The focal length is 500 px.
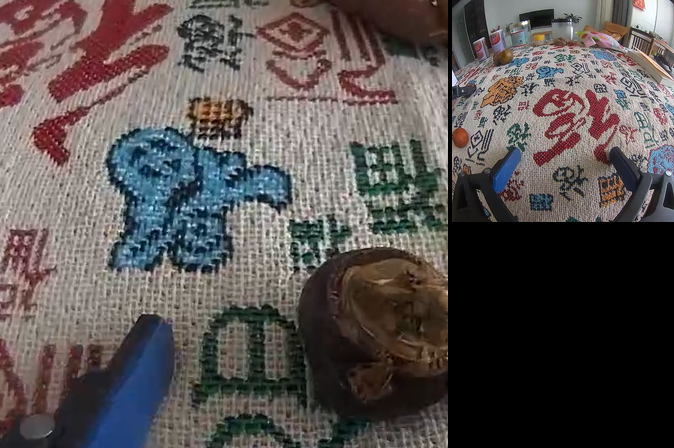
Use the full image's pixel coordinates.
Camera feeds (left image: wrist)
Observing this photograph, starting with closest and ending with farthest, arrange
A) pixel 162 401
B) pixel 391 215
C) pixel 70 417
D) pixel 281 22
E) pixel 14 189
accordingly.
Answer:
pixel 70 417
pixel 162 401
pixel 391 215
pixel 14 189
pixel 281 22

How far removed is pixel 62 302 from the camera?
137 mm

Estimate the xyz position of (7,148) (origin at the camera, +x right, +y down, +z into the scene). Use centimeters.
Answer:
(-8.4, -2.7, 17.6)

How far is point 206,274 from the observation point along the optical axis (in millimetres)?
138

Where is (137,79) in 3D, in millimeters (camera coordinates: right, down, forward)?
(-36, -57, 192)

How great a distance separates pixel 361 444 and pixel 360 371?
23 millimetres

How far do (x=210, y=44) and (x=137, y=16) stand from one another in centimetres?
4.7

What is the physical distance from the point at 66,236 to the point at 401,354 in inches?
4.08

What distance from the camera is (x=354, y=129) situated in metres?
0.166

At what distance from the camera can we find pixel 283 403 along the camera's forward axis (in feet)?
0.377

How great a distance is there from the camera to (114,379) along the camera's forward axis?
0.304 ft

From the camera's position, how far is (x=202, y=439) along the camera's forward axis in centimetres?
11.2

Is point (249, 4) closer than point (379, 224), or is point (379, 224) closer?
point (379, 224)

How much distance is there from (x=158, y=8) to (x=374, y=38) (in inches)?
4.10

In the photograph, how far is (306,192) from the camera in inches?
5.94

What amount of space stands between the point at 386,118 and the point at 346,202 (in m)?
0.042

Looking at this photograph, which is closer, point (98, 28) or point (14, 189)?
point (14, 189)

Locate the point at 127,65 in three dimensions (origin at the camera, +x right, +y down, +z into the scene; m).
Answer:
(-0.042, -0.065, 0.198)

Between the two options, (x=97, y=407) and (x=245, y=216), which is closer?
(x=97, y=407)

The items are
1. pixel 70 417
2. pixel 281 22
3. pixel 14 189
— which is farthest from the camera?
pixel 281 22

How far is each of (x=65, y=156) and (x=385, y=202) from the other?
0.361 ft

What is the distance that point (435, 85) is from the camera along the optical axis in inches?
6.86

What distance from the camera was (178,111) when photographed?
178 millimetres
